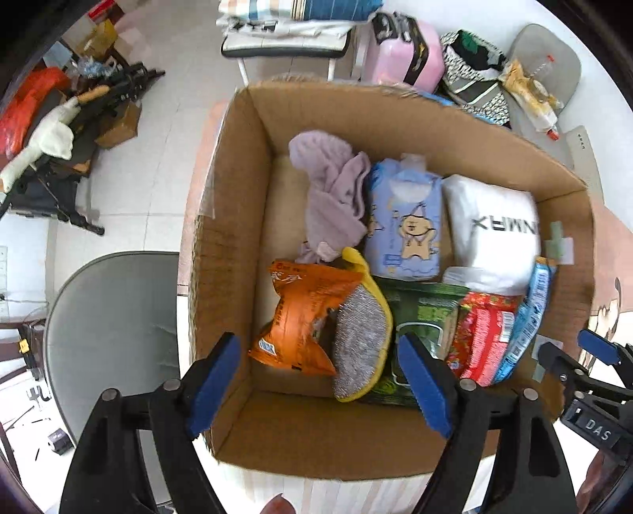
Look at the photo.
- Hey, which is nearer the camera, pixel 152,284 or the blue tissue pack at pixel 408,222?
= blue tissue pack at pixel 408,222
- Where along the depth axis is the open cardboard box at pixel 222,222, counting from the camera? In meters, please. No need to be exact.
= 0.14
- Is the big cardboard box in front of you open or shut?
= open
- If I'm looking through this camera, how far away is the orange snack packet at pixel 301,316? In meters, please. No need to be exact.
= 0.16
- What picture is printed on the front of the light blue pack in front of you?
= a yellow cartoon animal
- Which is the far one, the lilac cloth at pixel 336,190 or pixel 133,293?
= pixel 133,293
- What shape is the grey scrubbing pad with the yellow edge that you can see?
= It is a rounded oval.
